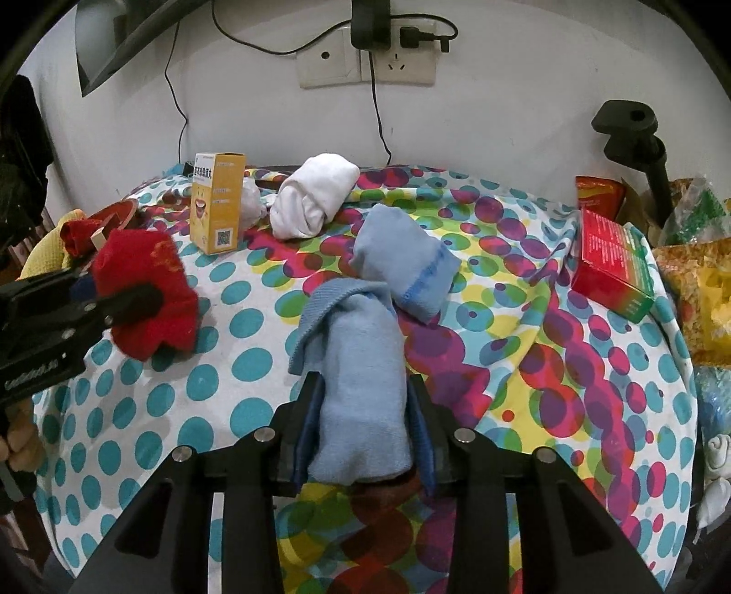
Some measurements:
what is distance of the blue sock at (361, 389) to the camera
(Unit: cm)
The blue sock at (361, 389) sits about 9.1 cm away.
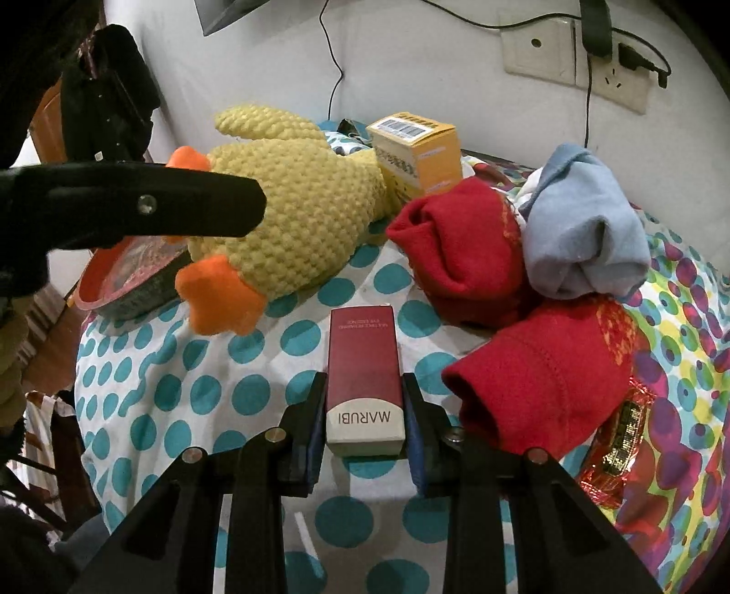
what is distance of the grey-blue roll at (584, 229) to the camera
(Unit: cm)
The grey-blue roll at (584, 229) sits about 6.8 cm away.
